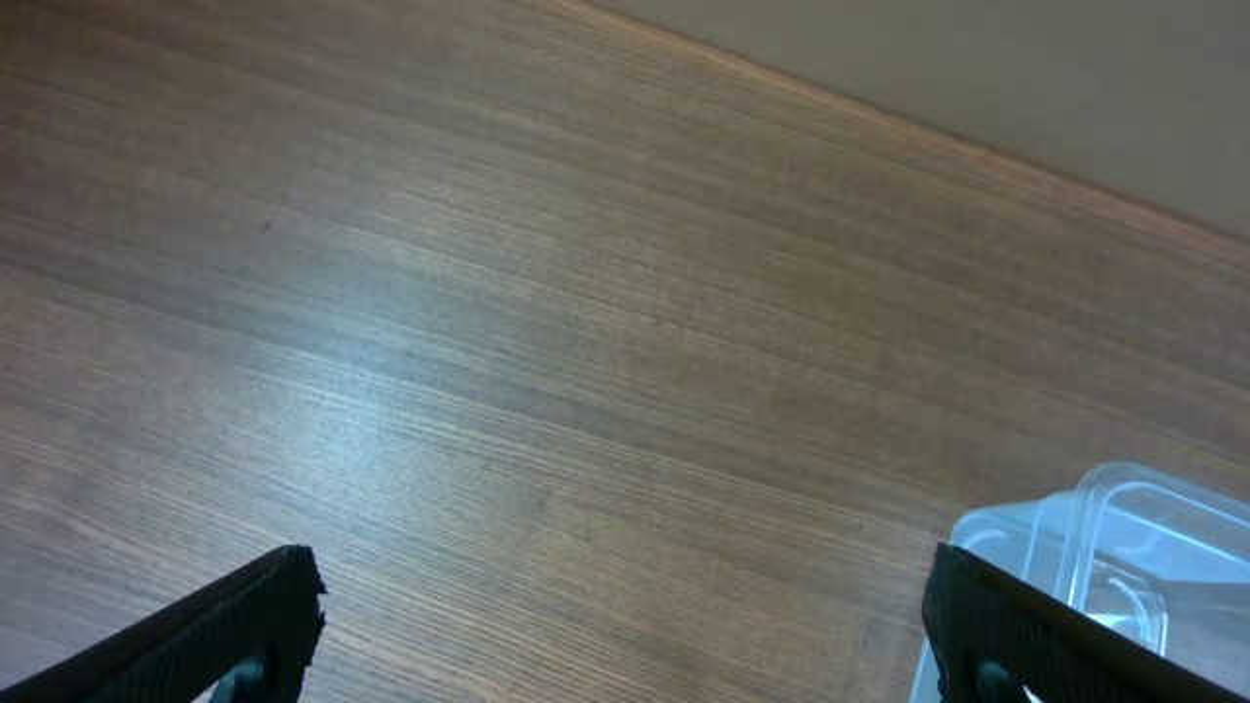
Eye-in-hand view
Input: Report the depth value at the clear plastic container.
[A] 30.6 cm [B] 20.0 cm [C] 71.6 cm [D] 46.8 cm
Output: [A]
